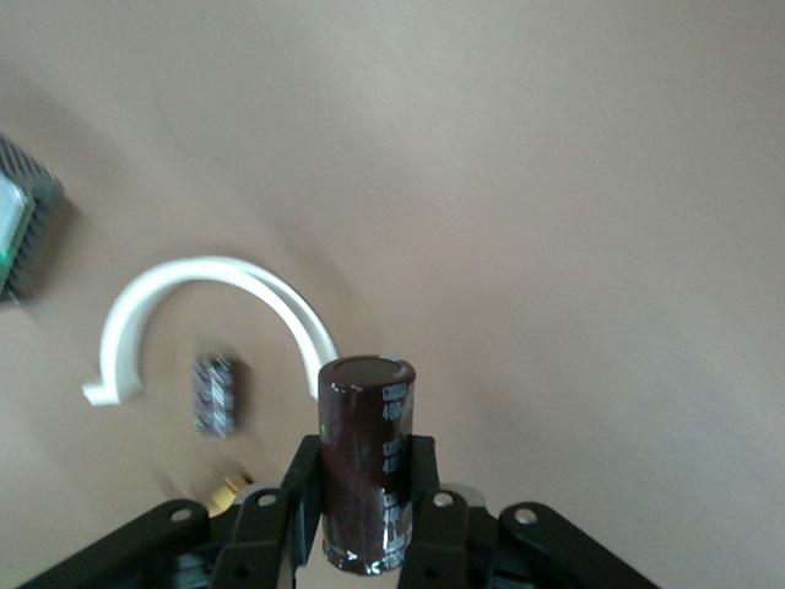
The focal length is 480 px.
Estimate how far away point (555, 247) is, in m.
0.272
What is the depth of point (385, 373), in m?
0.142
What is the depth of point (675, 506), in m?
0.290
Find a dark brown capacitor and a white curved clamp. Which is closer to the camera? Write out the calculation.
Dark brown capacitor: at (366, 392), depth ~ 13.1 cm
White curved clamp: at (137, 301), depth ~ 31.5 cm
Depths: 13.1 < 31.5
Closer: dark brown capacitor
